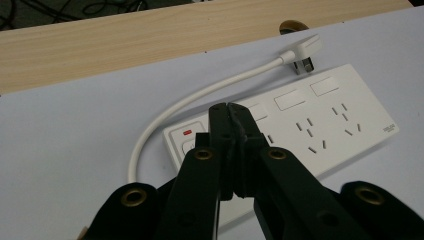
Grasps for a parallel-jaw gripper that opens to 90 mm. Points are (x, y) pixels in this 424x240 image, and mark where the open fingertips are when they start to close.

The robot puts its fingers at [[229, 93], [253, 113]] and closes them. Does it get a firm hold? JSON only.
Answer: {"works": false, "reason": "finger_hits_object"}

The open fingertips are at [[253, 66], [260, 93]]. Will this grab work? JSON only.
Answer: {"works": true}

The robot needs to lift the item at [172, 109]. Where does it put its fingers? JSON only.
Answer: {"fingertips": [[212, 80], [232, 104]]}

